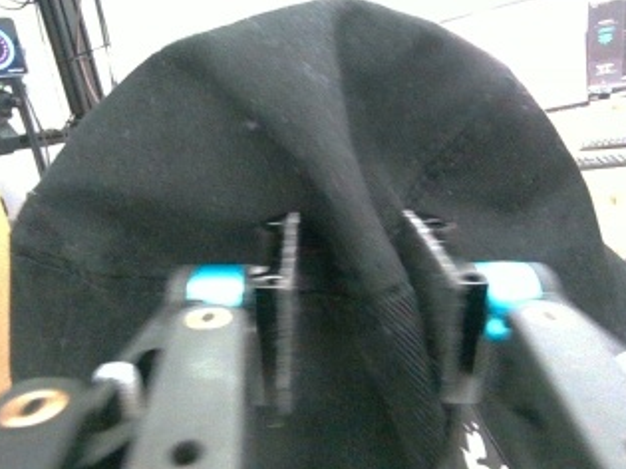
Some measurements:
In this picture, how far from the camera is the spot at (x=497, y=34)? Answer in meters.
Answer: 1.407 m
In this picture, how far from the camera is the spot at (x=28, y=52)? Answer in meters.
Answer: 1.003 m
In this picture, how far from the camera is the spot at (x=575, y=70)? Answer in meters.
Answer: 1.369 m
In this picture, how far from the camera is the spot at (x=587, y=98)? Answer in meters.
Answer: 1.380 m
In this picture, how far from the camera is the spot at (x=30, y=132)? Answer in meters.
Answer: 1.086 m
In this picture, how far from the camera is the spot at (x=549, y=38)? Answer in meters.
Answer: 1.369 m
